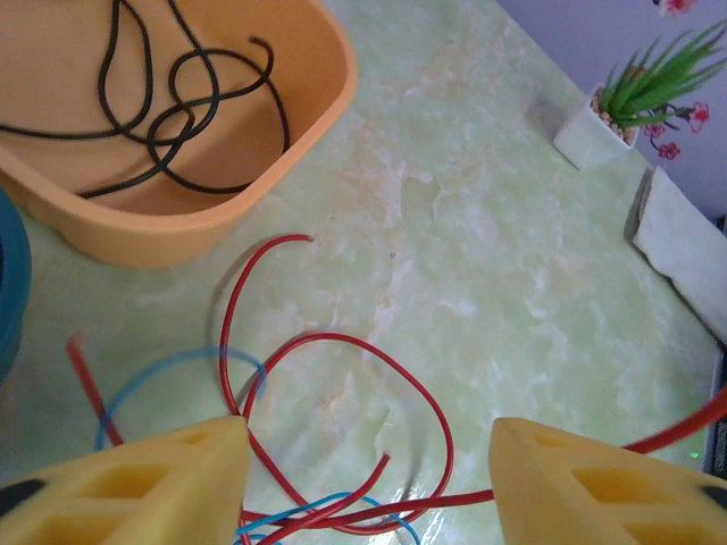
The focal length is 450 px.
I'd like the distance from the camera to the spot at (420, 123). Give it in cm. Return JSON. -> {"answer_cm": 32.5}
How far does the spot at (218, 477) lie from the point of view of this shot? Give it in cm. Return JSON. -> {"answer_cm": 7.6}
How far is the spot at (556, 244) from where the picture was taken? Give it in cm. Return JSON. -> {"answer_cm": 34.1}
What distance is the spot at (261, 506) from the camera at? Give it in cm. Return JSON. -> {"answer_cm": 18.5}
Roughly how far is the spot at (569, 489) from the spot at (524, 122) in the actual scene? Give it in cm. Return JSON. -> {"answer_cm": 37.8}
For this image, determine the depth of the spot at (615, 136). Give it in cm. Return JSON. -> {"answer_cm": 35.4}
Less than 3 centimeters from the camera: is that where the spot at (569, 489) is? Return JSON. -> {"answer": false}
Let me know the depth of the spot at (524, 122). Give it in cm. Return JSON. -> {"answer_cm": 38.8}
